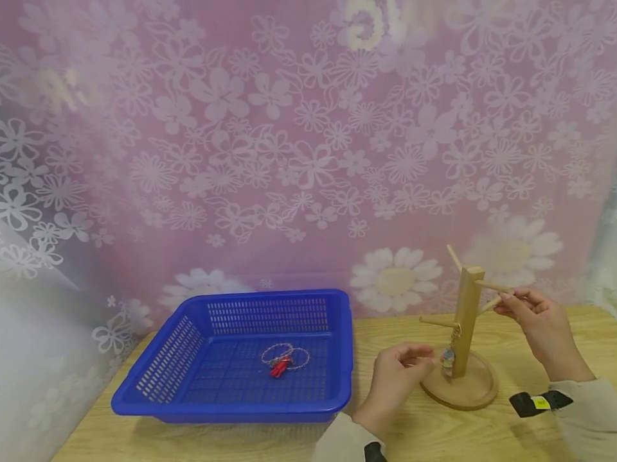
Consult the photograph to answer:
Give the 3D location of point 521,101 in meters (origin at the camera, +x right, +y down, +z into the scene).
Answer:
(0.311, -0.211, 0.433)

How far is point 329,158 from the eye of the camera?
1.577ft

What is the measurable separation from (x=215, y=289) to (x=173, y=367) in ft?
0.556

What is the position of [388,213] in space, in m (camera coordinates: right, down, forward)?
(0.138, -0.034, 0.527)

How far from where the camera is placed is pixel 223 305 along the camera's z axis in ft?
2.176

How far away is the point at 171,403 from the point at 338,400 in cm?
30.5

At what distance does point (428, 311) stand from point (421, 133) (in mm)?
412

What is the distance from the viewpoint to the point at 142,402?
19.32 inches

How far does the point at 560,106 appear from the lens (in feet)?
1.420

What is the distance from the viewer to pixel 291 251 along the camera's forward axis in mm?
584

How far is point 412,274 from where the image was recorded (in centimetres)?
60.2

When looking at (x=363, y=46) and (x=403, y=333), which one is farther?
(x=403, y=333)

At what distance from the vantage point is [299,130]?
46.3 centimetres

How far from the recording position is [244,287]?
2.142 feet

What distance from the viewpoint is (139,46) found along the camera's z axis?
396mm

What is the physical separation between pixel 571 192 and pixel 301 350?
0.575 meters

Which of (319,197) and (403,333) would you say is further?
(403,333)

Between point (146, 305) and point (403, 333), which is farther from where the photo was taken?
point (146, 305)

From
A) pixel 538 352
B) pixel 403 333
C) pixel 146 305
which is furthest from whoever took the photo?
pixel 146 305

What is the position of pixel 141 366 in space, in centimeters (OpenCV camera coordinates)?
(-26.9, 24.3, 51.8)

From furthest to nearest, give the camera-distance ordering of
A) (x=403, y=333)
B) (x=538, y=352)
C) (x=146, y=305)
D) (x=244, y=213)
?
(x=146, y=305), (x=403, y=333), (x=244, y=213), (x=538, y=352)

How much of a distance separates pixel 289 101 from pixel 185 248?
1.139ft

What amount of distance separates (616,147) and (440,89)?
1.030 feet
